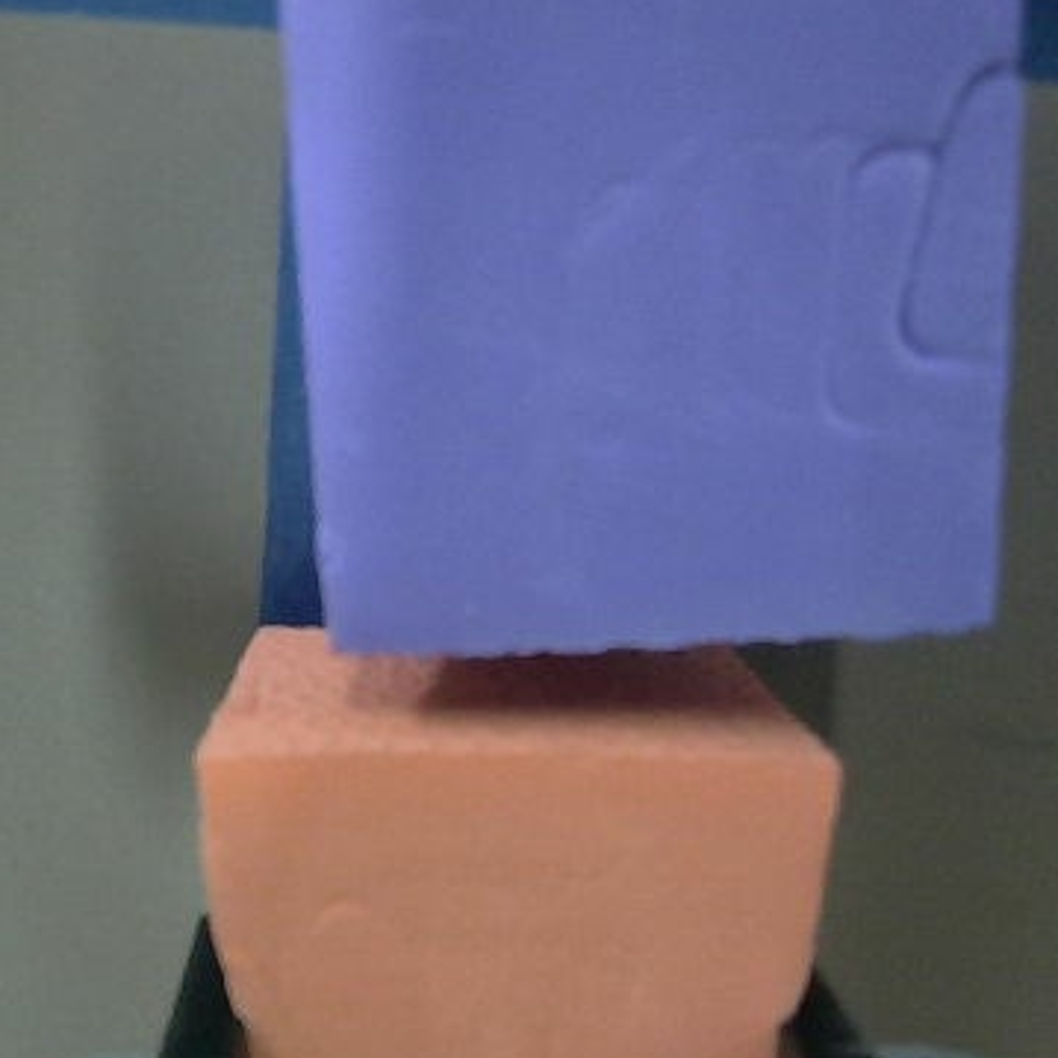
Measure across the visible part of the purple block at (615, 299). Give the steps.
Real span ≈ 5.7 cm
Edge pixels: (305, 299), (1009, 299)
Apparent span = 1009 − 305 = 704 px
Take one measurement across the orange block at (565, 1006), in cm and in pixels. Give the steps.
Real span ≈ 5.0 cm
Edge pixels: (231, 990), (781, 1017)
Apparent span = √((781 − 231)² + (1017 − 990)²) = 551 px
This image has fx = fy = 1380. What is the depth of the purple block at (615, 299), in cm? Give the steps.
Depth = focal length × real span / apparent span = 1380 × 5.7 / 704 = 11.2 cm
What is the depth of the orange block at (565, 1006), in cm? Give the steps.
Depth = focal length × real span / apparent span = 1380 × 5.0 / 551 = 12.5 cm
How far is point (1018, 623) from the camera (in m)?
0.176
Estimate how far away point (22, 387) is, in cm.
17.9
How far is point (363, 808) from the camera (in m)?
0.121
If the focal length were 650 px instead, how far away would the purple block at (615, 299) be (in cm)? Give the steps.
Depth = focal length × real span / apparent span = 650 × 5.7 / 704 = 5.3 cm
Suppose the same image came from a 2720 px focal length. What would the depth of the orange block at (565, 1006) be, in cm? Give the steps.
Depth = focal length × real span / apparent span = 2720 × 5.0 / 551 = 24.7 cm
